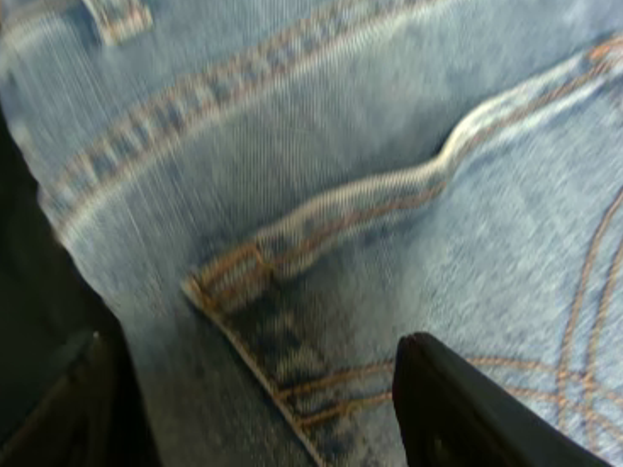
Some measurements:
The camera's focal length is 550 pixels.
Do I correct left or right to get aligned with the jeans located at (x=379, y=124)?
Right.
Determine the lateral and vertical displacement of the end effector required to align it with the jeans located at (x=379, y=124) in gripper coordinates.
Right 32 millimeters / up 21 millimeters.
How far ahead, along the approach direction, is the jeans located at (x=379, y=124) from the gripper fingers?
60 millimeters.
